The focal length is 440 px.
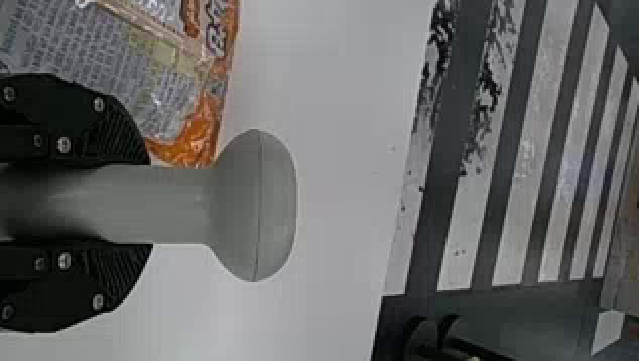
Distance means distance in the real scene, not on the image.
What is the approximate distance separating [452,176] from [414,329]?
79.0 cm

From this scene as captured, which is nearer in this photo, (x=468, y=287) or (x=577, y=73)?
(x=468, y=287)

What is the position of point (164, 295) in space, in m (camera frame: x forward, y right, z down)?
(0.336, -0.123, 0.091)

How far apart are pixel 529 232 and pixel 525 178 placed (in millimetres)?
451

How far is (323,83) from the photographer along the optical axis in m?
0.444

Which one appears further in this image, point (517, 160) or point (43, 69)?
point (517, 160)

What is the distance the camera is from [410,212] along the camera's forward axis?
79.58 inches

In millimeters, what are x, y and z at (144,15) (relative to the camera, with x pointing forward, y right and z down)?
(242, -98, -93)

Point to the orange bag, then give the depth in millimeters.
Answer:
[198,81], 282 millimeters

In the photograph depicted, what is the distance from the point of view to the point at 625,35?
14.559 ft

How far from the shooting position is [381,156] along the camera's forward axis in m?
0.530

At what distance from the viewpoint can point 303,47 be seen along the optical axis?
0.418 metres

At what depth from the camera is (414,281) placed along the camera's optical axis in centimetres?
213.4

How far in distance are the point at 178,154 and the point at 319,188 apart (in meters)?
0.195

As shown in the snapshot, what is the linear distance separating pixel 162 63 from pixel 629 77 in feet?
18.817

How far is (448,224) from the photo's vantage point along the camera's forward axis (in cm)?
231.2

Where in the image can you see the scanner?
(252, 204)

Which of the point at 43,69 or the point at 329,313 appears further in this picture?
the point at 329,313

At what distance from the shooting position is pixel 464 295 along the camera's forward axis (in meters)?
2.583
